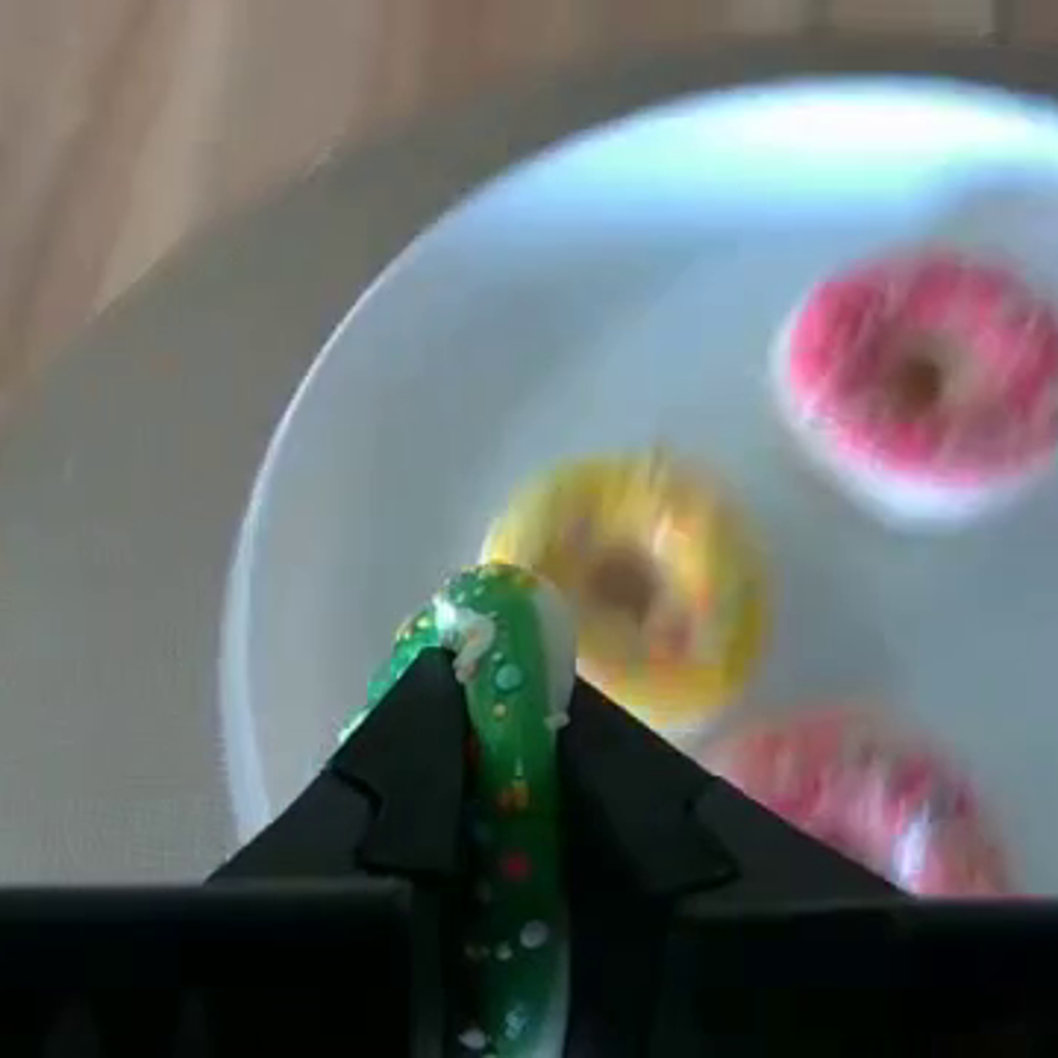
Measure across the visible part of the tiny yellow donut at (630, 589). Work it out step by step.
Real span ≈ 4.6 cm
Opposite edges: (550, 471), (745, 683)
Span in pixels = sqrt((745 - 550)^2 + (683 - 471)^2) = 288 px
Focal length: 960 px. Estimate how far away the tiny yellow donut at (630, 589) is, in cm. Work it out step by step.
Depth = focal length * real span / span in pixels = 960 * 4.6 / 288 = 15.3 cm
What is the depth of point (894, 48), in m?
0.200
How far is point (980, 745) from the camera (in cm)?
15.1
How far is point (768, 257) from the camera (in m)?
0.178
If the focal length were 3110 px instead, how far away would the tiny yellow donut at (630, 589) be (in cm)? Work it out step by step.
Depth = focal length * real span / span in pixels = 3110 * 4.6 / 288 = 49.7 cm
